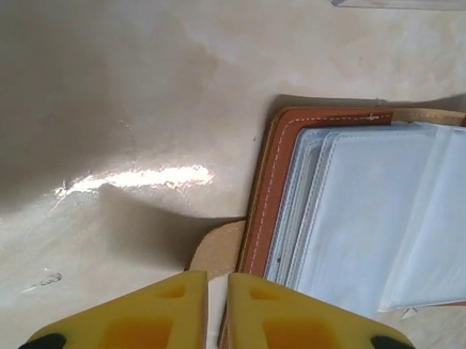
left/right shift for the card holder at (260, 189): right by 1.4 cm
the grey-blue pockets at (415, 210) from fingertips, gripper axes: right by 8.4 cm, then down by 3.4 cm, then forward by 7.9 cm
